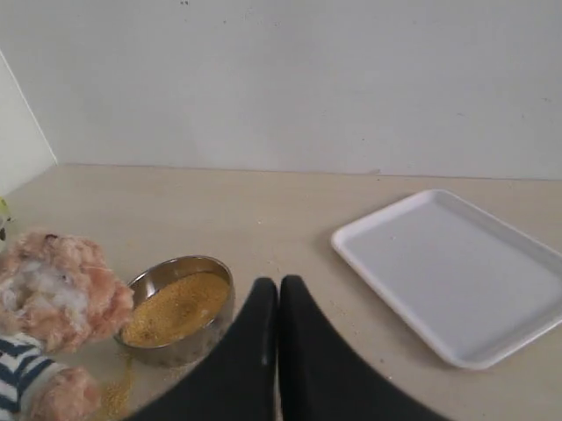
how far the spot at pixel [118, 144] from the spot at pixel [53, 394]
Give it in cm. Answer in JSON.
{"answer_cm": 70.1}
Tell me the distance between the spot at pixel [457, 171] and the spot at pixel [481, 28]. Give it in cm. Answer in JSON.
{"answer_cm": 21.4}
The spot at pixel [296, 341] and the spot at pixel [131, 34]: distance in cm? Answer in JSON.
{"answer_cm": 79.1}
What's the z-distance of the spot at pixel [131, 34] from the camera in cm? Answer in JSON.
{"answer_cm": 76.5}
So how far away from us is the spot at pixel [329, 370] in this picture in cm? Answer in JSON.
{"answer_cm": 7.3}
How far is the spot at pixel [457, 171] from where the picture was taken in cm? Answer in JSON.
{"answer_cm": 67.1}
